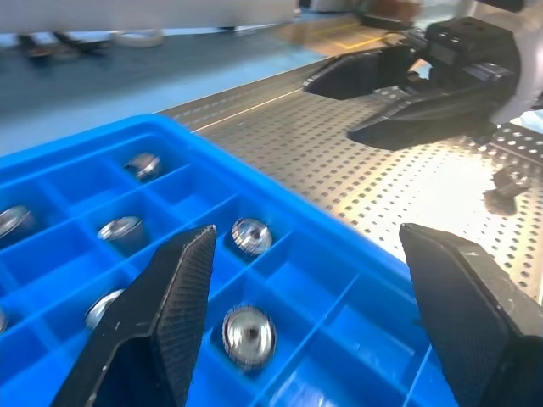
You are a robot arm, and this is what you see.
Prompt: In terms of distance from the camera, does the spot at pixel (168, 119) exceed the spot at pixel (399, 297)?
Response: yes

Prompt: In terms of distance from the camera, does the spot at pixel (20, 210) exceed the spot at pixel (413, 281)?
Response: yes

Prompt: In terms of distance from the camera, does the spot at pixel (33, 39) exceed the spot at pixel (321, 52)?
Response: no

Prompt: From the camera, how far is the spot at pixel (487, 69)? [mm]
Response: 177

